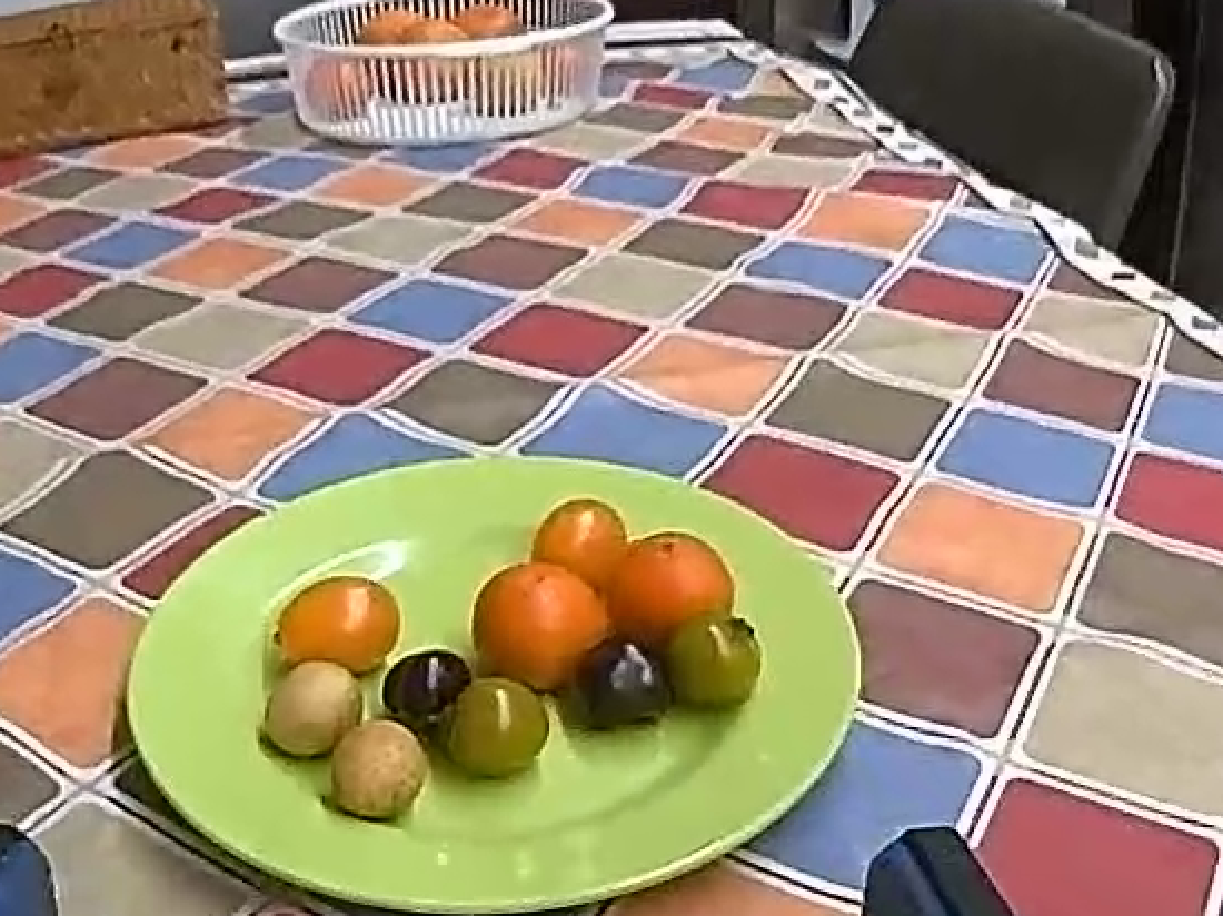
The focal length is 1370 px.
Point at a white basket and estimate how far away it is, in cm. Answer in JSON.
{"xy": [356, 87], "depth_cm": 94.3}
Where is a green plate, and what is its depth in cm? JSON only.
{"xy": [590, 821], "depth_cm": 35.4}
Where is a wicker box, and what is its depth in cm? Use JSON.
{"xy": [110, 67], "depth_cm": 100.7}
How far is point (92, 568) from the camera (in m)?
0.494
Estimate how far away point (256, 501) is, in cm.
53.1
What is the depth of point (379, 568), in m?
0.469
